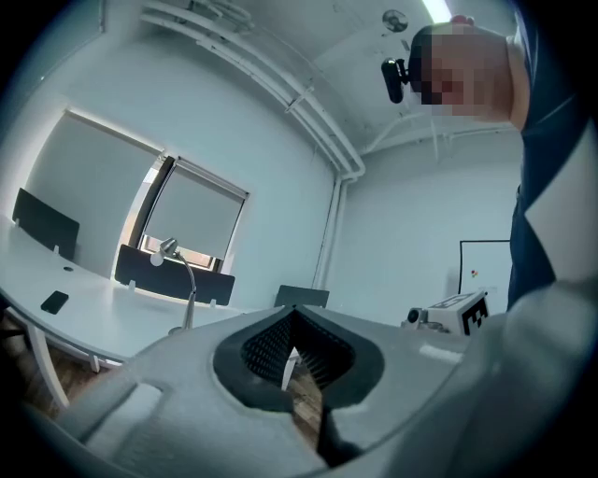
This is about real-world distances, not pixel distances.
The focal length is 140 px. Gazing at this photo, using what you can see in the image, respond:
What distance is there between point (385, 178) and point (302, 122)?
1443mm

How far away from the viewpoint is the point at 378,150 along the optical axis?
82.57 inches

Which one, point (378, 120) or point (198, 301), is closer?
point (198, 301)

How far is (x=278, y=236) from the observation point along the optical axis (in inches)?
55.43

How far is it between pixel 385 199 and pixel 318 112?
1.421m

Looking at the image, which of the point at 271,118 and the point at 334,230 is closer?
the point at 271,118

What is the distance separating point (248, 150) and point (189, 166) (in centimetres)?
55.5

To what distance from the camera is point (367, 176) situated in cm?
207.8

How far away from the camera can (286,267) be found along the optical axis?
146.6 centimetres

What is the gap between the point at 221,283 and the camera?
3.044ft

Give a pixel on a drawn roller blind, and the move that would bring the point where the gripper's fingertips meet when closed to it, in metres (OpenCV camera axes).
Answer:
[192,210], offset (-0.888, -0.280, 0.908)

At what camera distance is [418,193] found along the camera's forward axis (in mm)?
1488

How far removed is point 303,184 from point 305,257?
0.891m

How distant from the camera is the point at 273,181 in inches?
54.20

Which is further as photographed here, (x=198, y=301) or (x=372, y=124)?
(x=372, y=124)

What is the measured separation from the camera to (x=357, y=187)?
84.61 inches

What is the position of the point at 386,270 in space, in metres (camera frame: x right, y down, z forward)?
(1.054, 0.392, 1.491)

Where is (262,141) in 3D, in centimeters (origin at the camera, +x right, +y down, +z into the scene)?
(-37.0, -100.5, 128.3)
